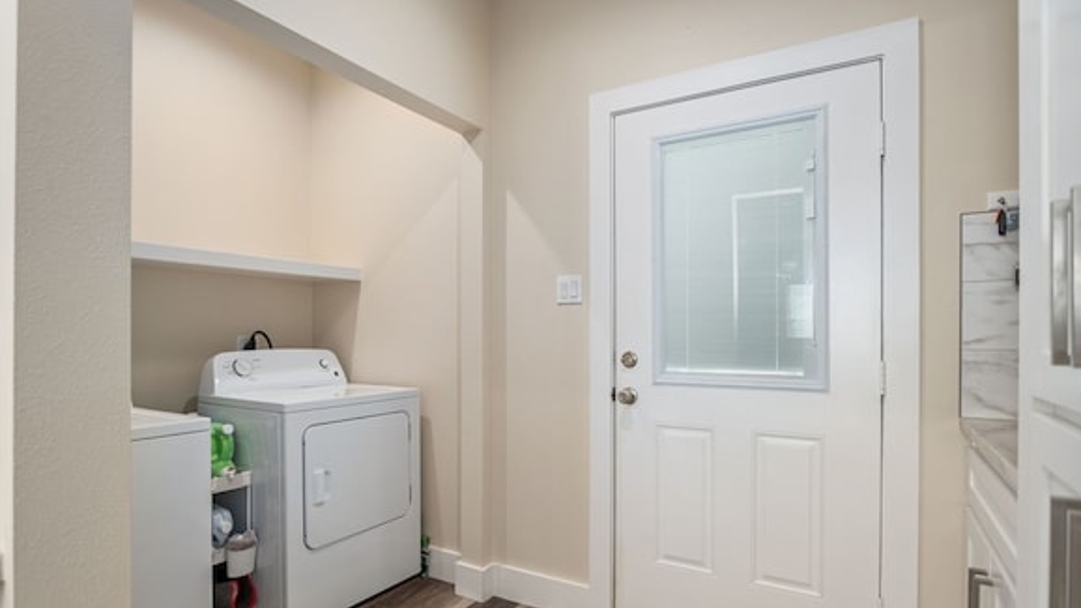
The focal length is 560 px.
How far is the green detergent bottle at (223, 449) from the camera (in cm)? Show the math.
Opposite edges: (222, 422), (224, 476)
Physical size ≈ 20.2 cm
Size in the image = √((224 − 222)² + (476 − 422)²) = 54 px
Distance from the camera = focal length × physical size / size in the image = 560 × 20.2 / 54 = 209.5 cm
